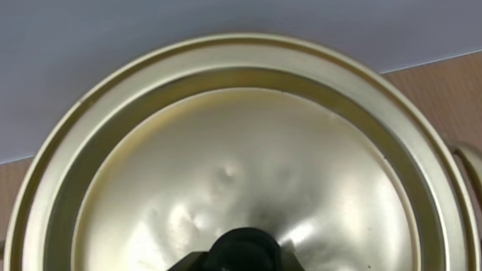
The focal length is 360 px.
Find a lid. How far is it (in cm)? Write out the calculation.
Position in the image: (218, 134)
Endpoints: (27, 178), (472, 218)
Size in pixels = √((472 - 27)² + (218 - 178)²) = 447 px
Physical size ≈ 17.8 cm
Depth = focal length × physical size / size in pixels = 360 × 17.8 / 447 = 14.3 cm
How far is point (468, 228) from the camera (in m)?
0.140
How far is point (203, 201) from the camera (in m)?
0.151
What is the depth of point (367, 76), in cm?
14.6
